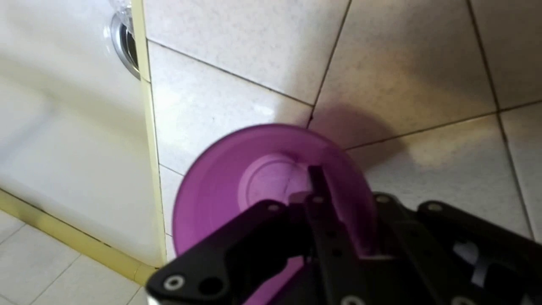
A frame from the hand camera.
Query: Would you say the spot at pixel (285,110) is behind the spot at pixel (92,145), depth-wise, from the camera's view?
Result: no
Query: Next, the distance between the spot at pixel (285,110) and the spot at pixel (129,259). No need to be exact.
Result: 412 millimeters
Query: Give an estimate of the distance between the spot at pixel (40,242) and the spot at pixel (92,145). No need to be exact.
Result: 173 millimeters
Query: Which one is more in the foreground, the spot at pixel (466,63) or the spot at pixel (40,242)?
Result: the spot at pixel (466,63)
Query: If I'm looking through this camera, how far away is the spot at pixel (264,192)? No need to be exact.
Result: 181 millimeters
Query: ok so the spot at pixel (129,259) and the spot at pixel (495,86), which one is further away from the camera in this shot
Result: the spot at pixel (129,259)
Query: From the spot at pixel (264,192), how far is the spot at pixel (466,63)? No need to be exact.
Result: 116 millimeters
